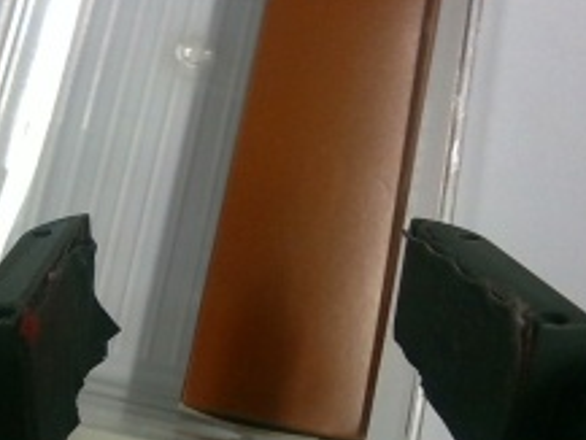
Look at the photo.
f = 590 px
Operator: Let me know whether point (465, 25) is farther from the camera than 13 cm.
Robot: Yes
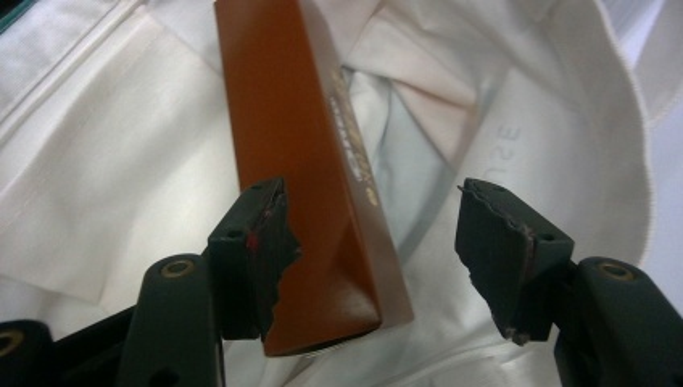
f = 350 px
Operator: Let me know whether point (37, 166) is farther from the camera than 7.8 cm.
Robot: Yes
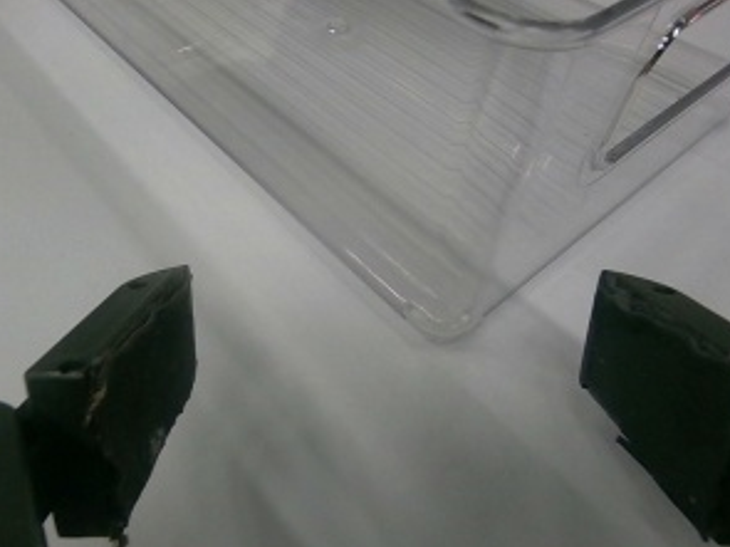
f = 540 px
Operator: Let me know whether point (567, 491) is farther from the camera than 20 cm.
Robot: No
